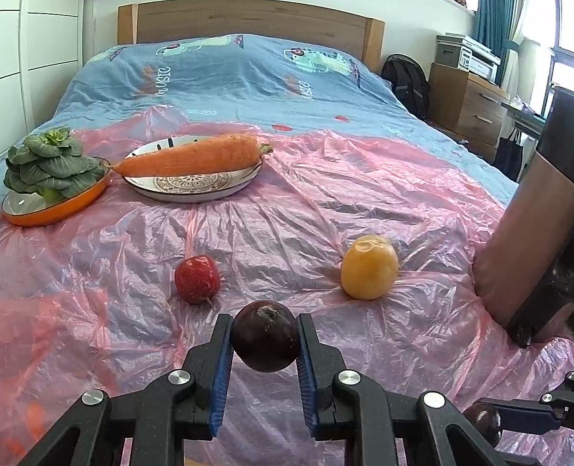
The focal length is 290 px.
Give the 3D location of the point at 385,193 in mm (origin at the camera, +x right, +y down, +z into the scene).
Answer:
(128, -52, 358)

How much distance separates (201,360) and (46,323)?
150mm

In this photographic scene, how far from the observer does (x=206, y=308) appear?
0.193 m

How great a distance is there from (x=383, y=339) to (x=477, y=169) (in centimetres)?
67.0

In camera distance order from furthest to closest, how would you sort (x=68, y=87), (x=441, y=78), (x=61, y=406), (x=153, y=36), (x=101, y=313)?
(x=441, y=78) → (x=153, y=36) → (x=68, y=87) → (x=101, y=313) → (x=61, y=406)

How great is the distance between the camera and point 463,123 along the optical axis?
1473mm

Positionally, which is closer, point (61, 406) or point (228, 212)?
point (61, 406)

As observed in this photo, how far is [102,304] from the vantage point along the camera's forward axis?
172 millimetres

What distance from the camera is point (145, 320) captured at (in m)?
0.173

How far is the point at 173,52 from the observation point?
907 mm

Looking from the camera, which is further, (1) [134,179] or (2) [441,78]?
(2) [441,78]

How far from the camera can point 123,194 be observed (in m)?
0.302

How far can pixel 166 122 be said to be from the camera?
1.505 ft

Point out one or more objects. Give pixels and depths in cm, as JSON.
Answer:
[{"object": "pink sheet", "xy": [354, 195], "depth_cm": 34.5}]

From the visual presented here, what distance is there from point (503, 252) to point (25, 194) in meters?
0.575

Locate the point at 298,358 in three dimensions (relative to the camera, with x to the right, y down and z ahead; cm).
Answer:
(0.5, 4.6, 10.0)

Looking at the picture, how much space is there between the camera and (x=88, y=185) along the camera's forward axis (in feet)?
0.991

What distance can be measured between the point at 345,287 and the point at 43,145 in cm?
36.3
